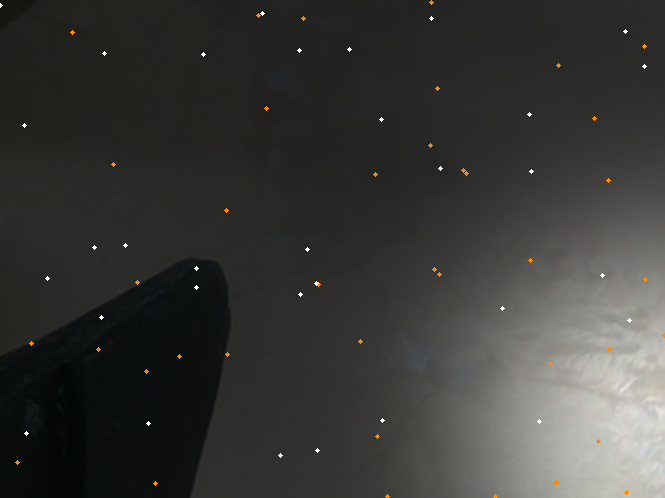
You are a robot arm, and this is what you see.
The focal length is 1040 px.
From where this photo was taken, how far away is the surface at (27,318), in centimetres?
around 48.7 centimeters
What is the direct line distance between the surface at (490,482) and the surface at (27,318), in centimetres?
around 21.2 centimeters
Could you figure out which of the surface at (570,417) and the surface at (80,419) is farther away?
the surface at (570,417)
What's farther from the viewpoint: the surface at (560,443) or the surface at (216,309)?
the surface at (560,443)
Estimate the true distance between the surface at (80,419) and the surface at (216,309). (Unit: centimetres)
around 4.4 centimeters
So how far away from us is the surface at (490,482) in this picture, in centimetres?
around 43.7 centimeters
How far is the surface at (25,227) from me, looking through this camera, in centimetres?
around 49.3 centimeters
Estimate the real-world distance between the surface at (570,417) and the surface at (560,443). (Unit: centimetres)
around 1.2 centimeters
